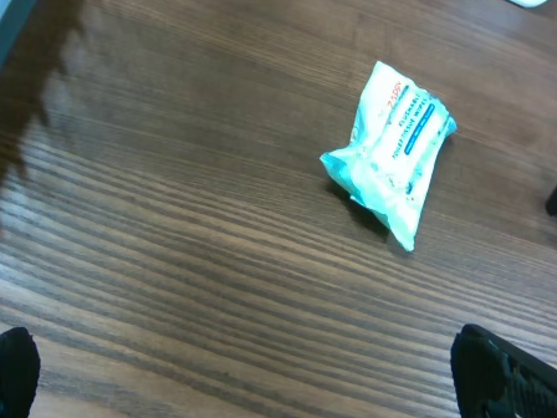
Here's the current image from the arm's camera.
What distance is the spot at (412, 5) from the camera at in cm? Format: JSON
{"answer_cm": 40.2}
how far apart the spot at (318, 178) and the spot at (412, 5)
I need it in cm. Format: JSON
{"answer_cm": 23.7}
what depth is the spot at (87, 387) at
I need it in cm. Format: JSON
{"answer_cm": 19.1}
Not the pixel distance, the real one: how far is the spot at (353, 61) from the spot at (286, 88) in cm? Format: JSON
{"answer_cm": 7.5}
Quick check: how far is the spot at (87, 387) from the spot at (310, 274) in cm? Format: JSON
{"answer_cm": 13.7}
